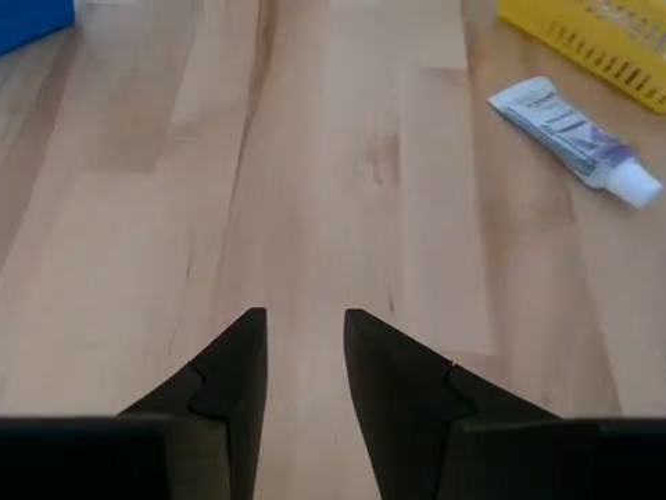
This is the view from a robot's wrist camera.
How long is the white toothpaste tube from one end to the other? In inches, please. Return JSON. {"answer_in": 3.9}
